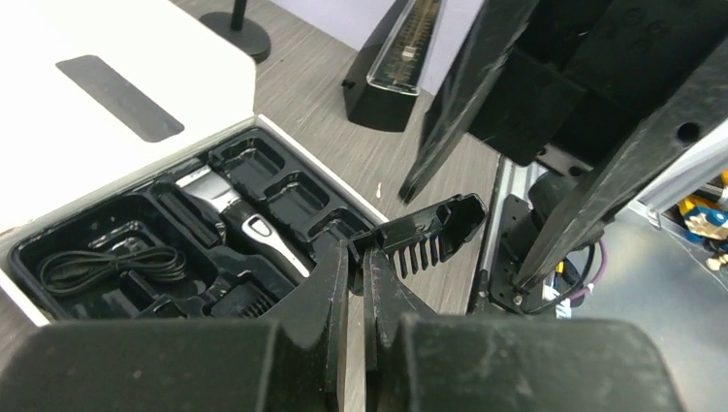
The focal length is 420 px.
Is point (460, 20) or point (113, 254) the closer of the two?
point (113, 254)

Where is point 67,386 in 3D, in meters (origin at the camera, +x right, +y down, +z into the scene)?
(-0.022, 0.013, 0.030)

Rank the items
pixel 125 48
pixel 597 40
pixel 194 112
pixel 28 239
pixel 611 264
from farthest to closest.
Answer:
pixel 611 264, pixel 125 48, pixel 194 112, pixel 28 239, pixel 597 40

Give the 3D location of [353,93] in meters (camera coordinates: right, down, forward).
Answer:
(-0.016, -0.164, 0.607)

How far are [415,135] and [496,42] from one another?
0.49 meters

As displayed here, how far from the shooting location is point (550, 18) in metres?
0.18

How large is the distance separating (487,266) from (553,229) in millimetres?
377

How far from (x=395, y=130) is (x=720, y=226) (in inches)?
23.26

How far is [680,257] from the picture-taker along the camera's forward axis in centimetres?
70.6

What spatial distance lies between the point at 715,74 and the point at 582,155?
6.1 centimetres

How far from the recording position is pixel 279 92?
0.59m

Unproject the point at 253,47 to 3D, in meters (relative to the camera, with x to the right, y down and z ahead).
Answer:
(-0.161, -0.230, 0.605)

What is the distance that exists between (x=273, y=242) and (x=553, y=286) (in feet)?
1.22

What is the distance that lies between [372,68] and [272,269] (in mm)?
331

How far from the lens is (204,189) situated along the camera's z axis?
0.40m

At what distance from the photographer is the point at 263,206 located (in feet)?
1.33

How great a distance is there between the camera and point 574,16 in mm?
175

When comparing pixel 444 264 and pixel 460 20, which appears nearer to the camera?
pixel 444 264

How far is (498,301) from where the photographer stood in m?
0.49

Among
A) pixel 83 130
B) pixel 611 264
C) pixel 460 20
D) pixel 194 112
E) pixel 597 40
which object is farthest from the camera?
pixel 460 20

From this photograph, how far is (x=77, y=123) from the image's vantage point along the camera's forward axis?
0.38 meters

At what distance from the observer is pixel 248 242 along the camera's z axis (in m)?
0.38

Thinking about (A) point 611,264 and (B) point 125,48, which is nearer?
(B) point 125,48
